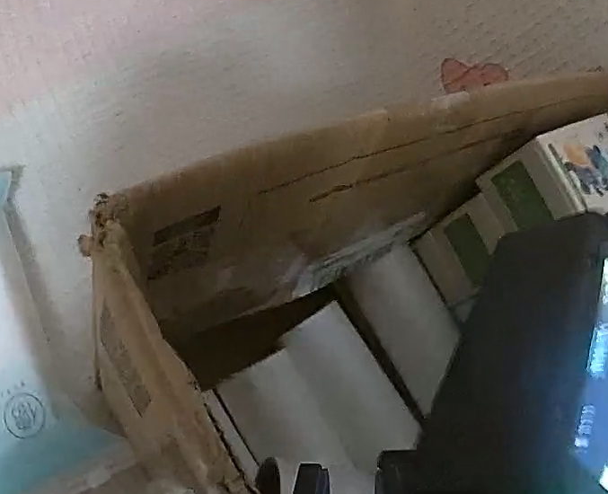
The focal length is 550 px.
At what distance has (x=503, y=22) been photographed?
31.1 cm

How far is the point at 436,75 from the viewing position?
1.148 ft

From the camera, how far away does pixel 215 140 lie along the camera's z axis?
0.359 meters

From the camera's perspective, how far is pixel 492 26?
31.6 cm
